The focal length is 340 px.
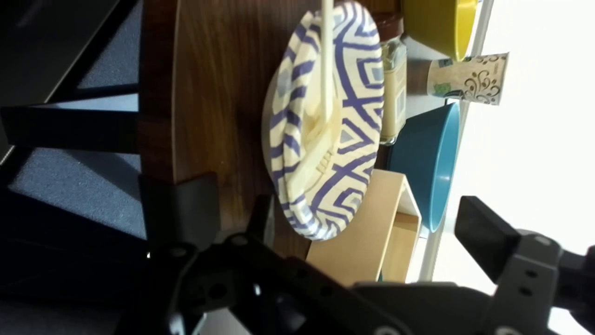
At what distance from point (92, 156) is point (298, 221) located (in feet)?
1.564

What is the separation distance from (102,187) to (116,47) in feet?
0.747

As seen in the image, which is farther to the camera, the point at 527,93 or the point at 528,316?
the point at 527,93

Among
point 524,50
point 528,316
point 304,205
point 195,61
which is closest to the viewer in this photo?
point 528,316

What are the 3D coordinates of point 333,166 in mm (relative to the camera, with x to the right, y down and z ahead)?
(26, -2, 268)

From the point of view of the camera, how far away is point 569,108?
1046 mm

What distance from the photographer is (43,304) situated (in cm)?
101.1

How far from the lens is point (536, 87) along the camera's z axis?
110.4 centimetres

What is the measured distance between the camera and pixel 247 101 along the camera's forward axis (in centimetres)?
19.3

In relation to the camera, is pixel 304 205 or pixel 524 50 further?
pixel 524 50

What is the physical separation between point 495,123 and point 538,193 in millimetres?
258

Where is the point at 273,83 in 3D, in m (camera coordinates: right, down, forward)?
(-0.015, -0.048, 0.192)

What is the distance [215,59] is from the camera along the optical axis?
0.167 m

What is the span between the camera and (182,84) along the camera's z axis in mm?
152

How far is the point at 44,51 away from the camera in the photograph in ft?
1.956

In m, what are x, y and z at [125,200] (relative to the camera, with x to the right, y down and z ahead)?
(-0.304, 0.055, 0.595)

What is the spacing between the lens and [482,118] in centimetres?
114.8

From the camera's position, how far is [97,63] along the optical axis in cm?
53.0

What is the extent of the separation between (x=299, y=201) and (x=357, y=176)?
0.338 ft

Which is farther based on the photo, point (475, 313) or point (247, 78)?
point (247, 78)

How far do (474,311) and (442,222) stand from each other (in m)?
1.096

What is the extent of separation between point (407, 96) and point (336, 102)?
0.898ft

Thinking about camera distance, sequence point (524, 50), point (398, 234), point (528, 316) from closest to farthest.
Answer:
point (528, 316) → point (398, 234) → point (524, 50)
